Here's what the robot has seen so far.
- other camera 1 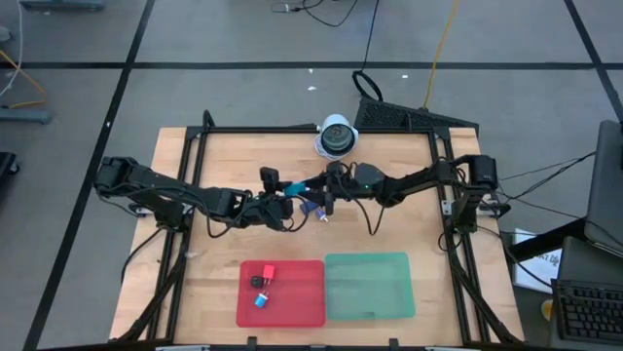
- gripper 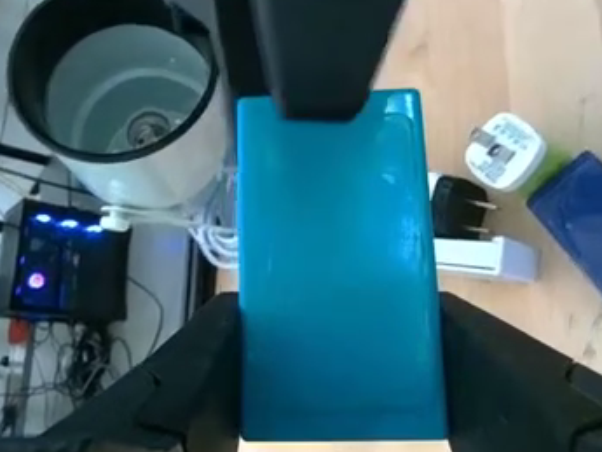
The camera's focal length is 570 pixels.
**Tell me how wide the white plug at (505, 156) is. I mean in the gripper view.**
approx. 3.0cm

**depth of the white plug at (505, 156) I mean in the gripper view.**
approx. 24.2cm

